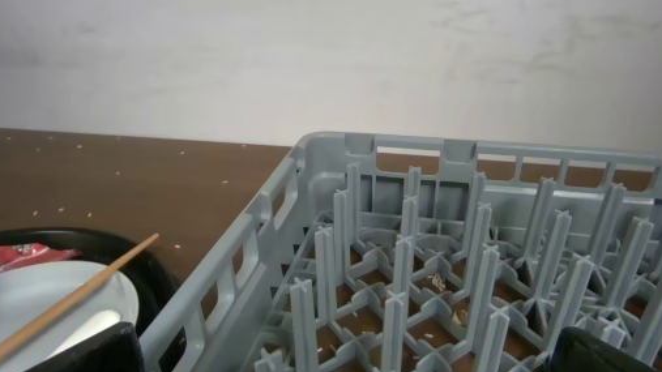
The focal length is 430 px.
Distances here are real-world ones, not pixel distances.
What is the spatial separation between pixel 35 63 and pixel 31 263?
464 mm

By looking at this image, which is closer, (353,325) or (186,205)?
(353,325)

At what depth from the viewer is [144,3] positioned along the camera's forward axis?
0.624 m

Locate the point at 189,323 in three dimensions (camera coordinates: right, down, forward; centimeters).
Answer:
(-7.5, 7.3, 22.5)

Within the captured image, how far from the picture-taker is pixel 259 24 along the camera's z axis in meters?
0.602

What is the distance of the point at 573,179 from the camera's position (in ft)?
1.326

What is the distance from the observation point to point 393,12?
1.826 ft

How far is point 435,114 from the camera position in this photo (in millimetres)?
601

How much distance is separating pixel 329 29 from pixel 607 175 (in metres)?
0.385

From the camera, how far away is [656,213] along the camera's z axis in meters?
0.384

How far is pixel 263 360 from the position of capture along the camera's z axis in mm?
191

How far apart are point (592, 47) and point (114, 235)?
592mm

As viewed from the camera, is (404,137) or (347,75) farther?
(347,75)

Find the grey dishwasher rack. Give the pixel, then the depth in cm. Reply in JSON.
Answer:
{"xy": [449, 299], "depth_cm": 33.5}

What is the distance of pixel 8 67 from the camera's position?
72.3 cm

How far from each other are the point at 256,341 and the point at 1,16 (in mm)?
719

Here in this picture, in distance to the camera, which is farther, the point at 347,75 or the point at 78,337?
the point at 347,75

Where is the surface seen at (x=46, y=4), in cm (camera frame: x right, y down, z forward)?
(-43.7, -27.9, 65.9)
